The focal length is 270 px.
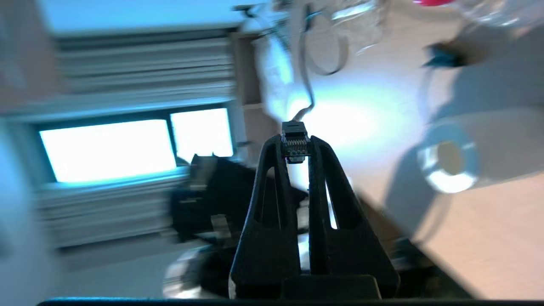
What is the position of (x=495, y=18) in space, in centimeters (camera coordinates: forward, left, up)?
(28.6, -23.5, 14.3)

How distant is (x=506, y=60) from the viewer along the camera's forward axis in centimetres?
28.3

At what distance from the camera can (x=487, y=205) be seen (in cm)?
32.8

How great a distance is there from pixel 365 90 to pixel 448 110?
205 mm

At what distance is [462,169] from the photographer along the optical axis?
263 millimetres

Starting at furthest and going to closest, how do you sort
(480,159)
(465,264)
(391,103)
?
(391,103) > (465,264) > (480,159)

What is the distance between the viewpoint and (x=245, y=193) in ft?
0.826

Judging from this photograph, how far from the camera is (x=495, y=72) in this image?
29.7 centimetres

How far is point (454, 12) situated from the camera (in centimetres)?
33.3

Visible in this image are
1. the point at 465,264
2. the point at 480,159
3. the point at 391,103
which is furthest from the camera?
the point at 391,103

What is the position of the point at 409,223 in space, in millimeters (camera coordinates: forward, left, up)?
(482, -241, -123)

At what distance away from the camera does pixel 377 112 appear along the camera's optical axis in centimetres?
52.4

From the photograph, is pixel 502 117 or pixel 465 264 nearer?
pixel 502 117

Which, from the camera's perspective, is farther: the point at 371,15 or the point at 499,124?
the point at 371,15

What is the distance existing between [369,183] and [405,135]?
0.543 ft

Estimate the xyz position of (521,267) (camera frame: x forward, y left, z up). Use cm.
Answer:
(29.8, -27.3, -12.5)

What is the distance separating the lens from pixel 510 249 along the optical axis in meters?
0.307

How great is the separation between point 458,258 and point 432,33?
31.8 centimetres

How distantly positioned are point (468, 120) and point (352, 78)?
0.347m

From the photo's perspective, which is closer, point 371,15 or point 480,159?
point 480,159

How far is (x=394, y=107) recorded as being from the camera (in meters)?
0.474

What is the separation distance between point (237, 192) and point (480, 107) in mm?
300

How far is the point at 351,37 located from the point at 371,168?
0.275 m
